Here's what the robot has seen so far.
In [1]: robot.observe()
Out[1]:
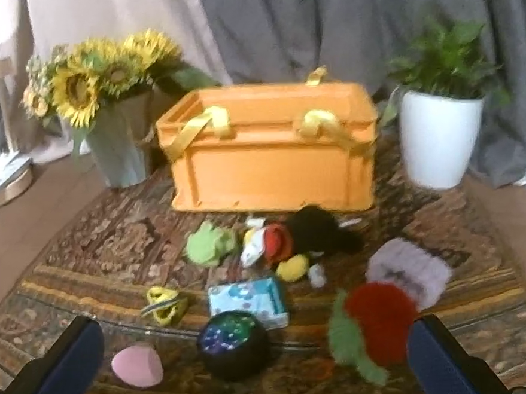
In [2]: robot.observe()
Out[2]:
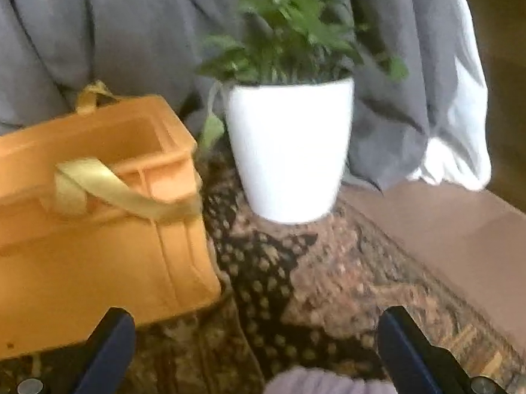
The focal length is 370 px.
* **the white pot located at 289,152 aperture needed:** 12 centimeters
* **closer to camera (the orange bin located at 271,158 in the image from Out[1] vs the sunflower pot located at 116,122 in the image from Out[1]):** the orange bin
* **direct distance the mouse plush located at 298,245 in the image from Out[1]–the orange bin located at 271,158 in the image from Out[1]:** 14 centimeters
